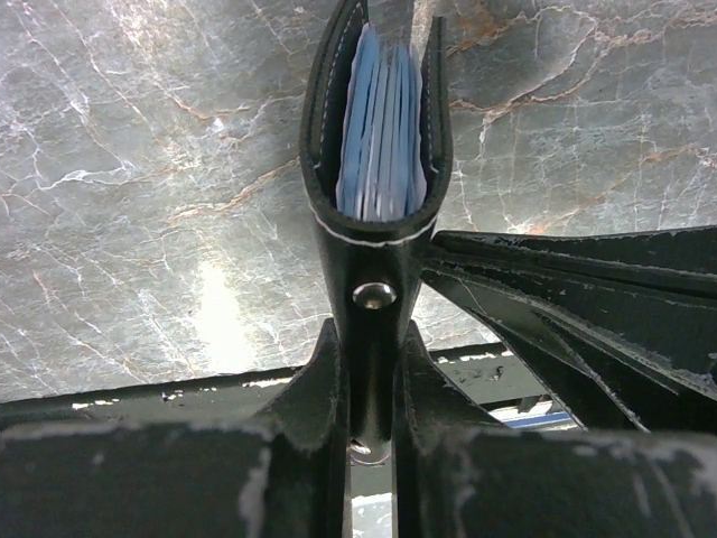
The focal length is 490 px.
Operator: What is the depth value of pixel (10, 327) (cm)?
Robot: 17 cm.
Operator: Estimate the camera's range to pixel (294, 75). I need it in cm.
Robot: 13 cm.
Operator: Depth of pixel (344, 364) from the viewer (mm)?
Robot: 104 mm.
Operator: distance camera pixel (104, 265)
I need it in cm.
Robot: 16 cm.
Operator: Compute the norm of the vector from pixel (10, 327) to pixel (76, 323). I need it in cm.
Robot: 2 cm.
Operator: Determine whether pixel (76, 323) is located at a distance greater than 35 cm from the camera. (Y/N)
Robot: N.
